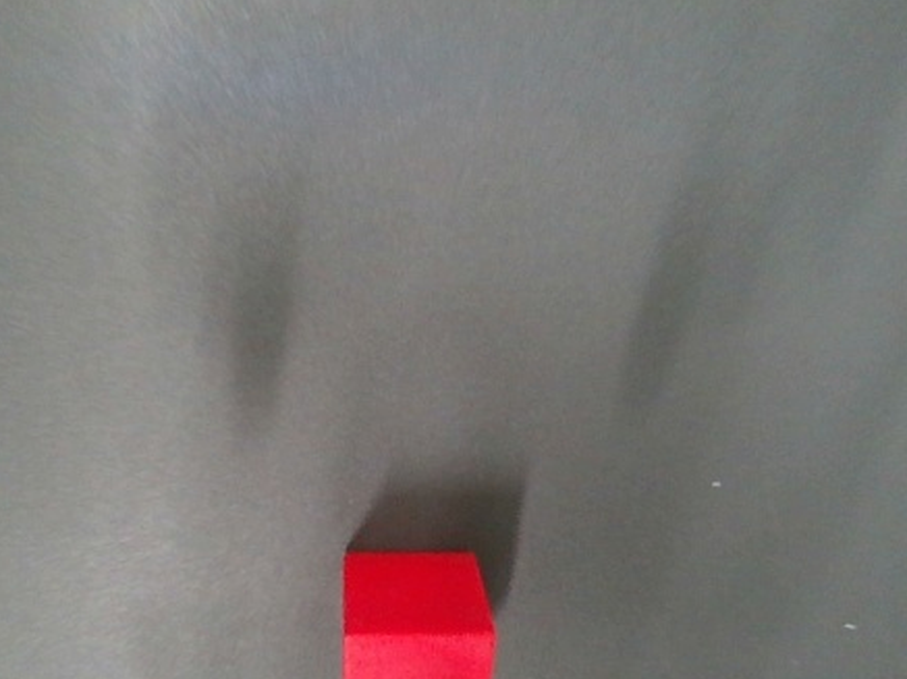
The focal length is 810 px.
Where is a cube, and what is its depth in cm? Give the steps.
Pixel: (418, 650)
Edges: (344, 647), (495, 649)
Size in pixels = sqrt((495 - 344)^2 + (649 - 647)^2) = 151 px
True size: about 3.4 cm
Depth = focal length * true size / size in pixels = 810 * 3.4 / 151 = 18.2 cm
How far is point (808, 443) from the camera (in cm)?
21.0
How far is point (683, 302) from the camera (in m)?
0.194
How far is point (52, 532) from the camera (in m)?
0.207
